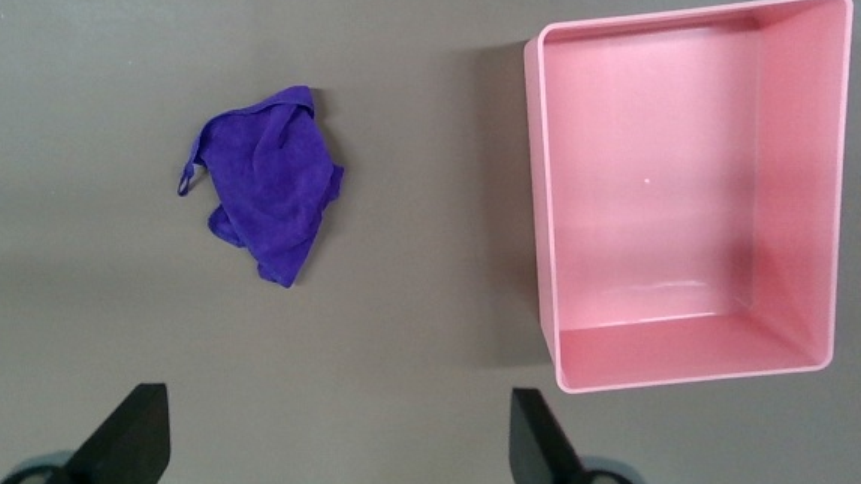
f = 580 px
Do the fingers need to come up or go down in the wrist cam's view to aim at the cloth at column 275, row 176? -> Camera frame says up.
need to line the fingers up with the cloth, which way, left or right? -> Confirmed: left.
